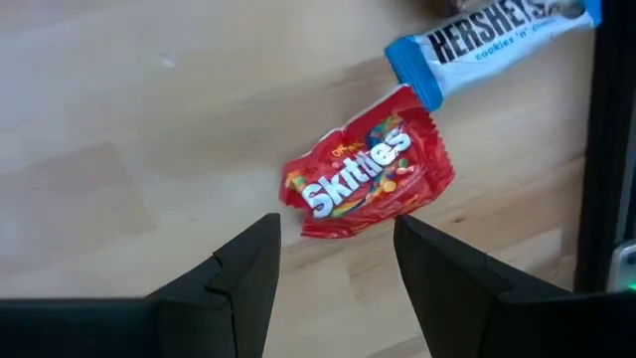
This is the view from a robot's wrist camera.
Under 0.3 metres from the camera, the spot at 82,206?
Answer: Yes.
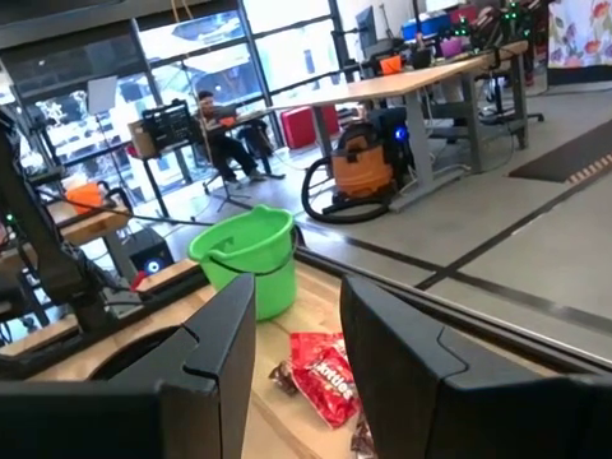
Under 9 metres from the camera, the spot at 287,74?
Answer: Yes.
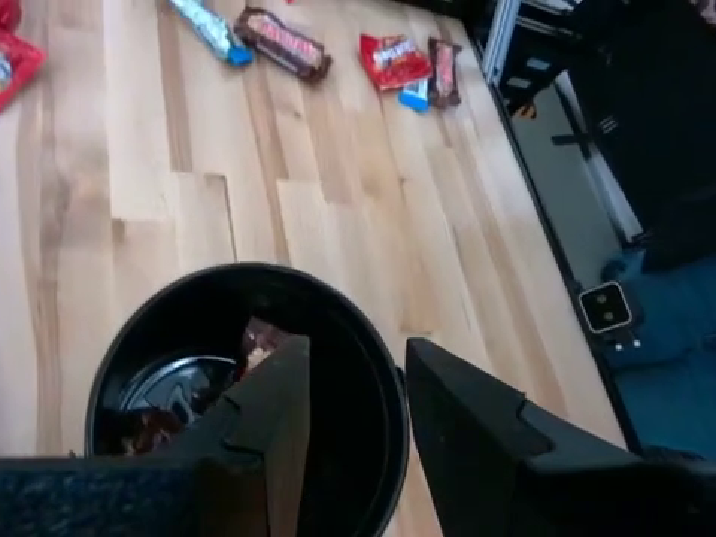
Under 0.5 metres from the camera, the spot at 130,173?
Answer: Yes.
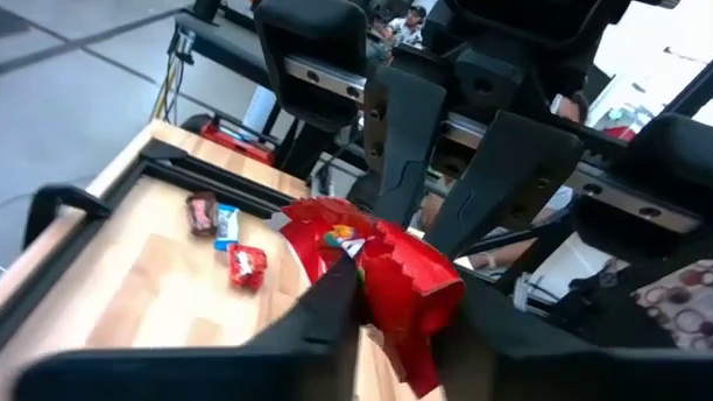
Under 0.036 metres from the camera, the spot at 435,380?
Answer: No.
